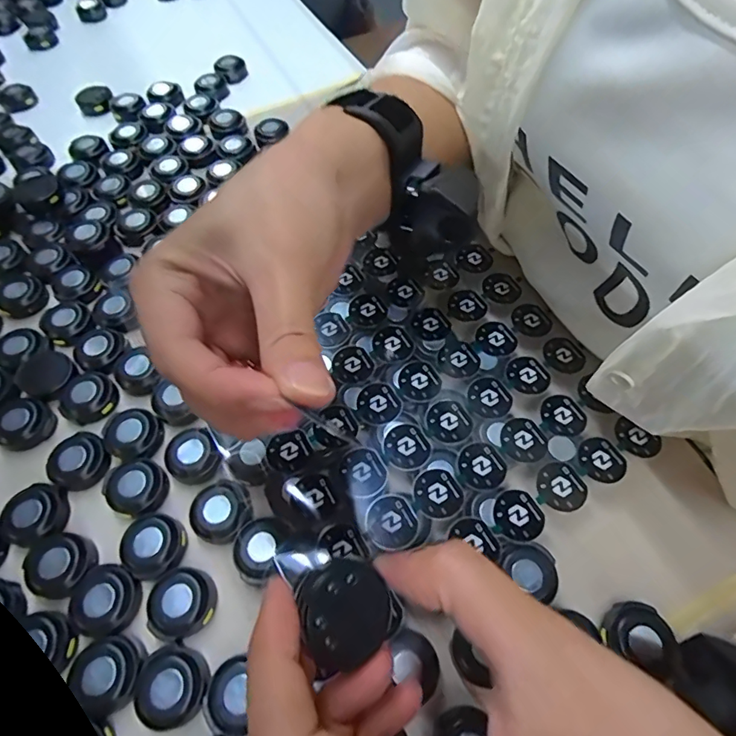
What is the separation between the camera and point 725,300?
0.492 ft

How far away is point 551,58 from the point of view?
6.95 inches

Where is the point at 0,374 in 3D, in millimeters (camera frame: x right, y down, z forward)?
(-216, 4, 275)

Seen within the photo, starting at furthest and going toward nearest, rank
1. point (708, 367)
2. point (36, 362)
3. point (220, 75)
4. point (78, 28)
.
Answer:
point (78, 28) → point (220, 75) → point (36, 362) → point (708, 367)

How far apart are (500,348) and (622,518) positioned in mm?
108

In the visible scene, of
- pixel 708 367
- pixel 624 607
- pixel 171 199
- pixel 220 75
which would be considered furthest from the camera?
pixel 220 75

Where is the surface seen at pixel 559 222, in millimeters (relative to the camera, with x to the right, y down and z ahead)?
(99, -75, 241)

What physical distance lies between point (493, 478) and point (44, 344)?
0.277 m

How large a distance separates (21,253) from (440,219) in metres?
0.294

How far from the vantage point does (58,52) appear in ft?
1.528

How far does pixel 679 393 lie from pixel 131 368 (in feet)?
0.916

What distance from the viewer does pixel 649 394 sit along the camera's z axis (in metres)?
0.208

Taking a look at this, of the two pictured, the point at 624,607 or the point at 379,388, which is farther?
the point at 379,388

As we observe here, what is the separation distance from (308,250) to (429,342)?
0.443 ft

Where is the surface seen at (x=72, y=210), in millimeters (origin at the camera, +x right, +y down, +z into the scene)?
(-217, -115, 344)

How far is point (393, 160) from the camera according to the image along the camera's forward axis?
0.224 metres

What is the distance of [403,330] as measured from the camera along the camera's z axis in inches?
11.16

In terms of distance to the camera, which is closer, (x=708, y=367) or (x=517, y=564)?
(x=708, y=367)

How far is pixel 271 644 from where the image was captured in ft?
0.400

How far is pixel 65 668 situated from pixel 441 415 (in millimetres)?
209

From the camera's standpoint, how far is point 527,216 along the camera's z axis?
26.0 cm

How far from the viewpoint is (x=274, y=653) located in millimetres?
120

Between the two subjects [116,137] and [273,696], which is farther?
[116,137]
